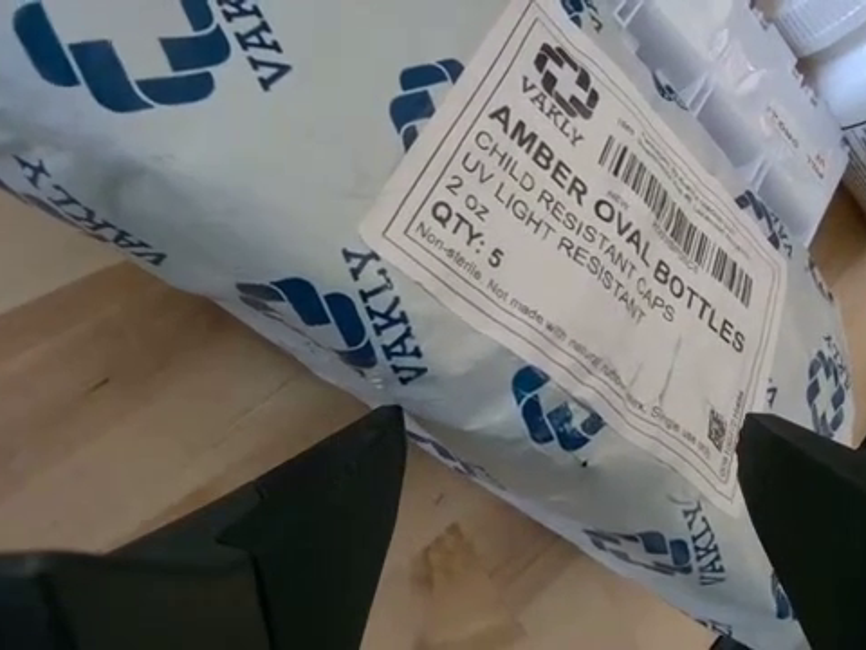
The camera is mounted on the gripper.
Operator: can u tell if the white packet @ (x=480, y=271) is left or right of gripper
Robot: left
